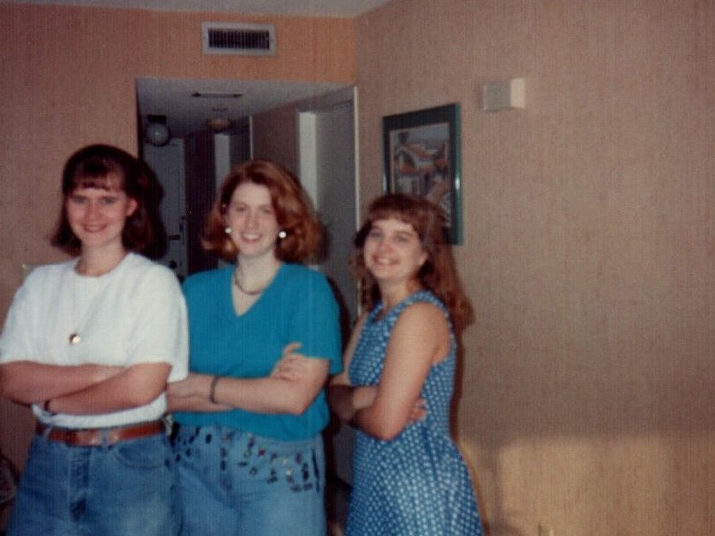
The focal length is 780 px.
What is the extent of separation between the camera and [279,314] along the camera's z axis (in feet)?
5.76

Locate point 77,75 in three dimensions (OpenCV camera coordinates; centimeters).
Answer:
(-131, -90, 364)

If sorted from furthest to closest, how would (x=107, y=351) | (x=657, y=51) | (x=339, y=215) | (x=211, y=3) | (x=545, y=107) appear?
(x=339, y=215) > (x=211, y=3) > (x=545, y=107) > (x=657, y=51) > (x=107, y=351)

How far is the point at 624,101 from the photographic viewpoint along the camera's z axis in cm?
244

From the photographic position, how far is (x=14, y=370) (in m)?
1.67

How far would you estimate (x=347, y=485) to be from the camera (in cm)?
447

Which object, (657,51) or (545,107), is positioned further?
(545,107)

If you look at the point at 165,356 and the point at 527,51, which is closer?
the point at 165,356

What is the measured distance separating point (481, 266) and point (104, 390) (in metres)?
1.92

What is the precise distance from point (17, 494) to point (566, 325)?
1.82 metres

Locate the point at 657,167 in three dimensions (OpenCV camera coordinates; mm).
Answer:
(898, -301, 2350)

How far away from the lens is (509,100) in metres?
2.89

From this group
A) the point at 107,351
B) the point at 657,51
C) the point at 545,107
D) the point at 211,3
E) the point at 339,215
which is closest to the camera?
the point at 107,351

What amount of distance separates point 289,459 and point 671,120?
1.48 metres

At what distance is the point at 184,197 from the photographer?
7.46 m

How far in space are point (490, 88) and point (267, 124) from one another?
8.27 feet

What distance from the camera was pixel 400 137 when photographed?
3.72 meters

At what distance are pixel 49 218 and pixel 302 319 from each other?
231 cm

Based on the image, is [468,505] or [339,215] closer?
[468,505]

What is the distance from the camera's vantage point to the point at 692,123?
2.24 m

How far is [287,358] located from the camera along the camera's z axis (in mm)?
1726

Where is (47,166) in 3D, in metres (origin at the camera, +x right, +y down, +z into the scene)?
(-1.43, -0.47, 3.60)

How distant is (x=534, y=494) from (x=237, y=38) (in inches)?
101
